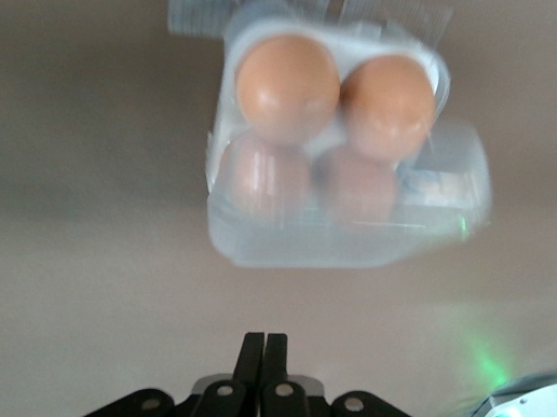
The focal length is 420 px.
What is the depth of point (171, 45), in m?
0.188
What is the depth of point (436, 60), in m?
0.222
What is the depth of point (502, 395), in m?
0.709
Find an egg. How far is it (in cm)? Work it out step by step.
Position in the image: (287, 77)
Opposite edges: (287, 35), (287, 143)
Size in the image = 143 - 35 = 108 px
Real size ≈ 4.6 cm
Distance = focal length × real size / size in the image = 420 × 4.6 / 108 = 17.9 cm
